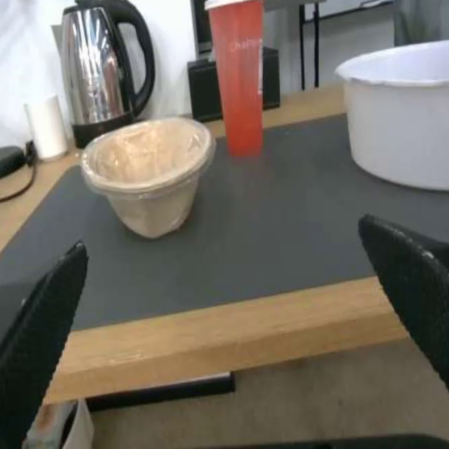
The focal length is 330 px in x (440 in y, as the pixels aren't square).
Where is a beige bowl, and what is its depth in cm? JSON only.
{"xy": [147, 165], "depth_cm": 46.7}
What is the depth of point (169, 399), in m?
1.175
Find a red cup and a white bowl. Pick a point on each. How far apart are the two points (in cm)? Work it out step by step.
Red cup: at (238, 23), depth ≈ 45.3 cm
White bowl: at (434, 105), depth ≈ 30.8 cm
Offset in the image plane ≈ 20.5 cm
Depth offset = 45.3 − 30.8 = 14.5 cm
Total distance = √(offset in the image plane² + depth offset²) = √(20.5² + 14.5²) = 25.1 cm
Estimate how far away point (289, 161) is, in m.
0.480
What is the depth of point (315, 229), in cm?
33.0
